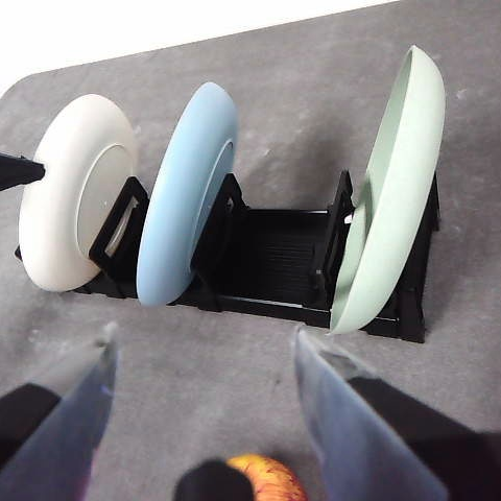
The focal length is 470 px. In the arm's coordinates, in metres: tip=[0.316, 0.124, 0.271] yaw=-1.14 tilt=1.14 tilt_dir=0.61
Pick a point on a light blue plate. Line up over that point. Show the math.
Light blue plate: pixel (197, 159)
Going straight down, the gripper lands: below the image
Offset right in the image ≈ -0.035 m
Offset up in the image ≈ 0.193 m
Image right, in the arm's axes = (cos(yaw), sin(yaw)) = (cos(-1.14), sin(-1.14)) = (0.418, -0.909)
Image up, in the arm's axes = (-sin(yaw), cos(yaw)) = (0.909, 0.418)
Move = offset right * image right + offset up * image up = -0.035 * (0.418, -0.909) + 0.193 * (0.909, 0.418) = (0.161, 0.112) m
Goal = tip + move = (0.316, 0.124) + (0.161, 0.112) = (0.477, 0.236) m
Length of the move = sqrt(0.161^2 + 0.112^2) = 0.196 m
Already lined up (within 0.02 m)? 0.196 >= 0.02, so no
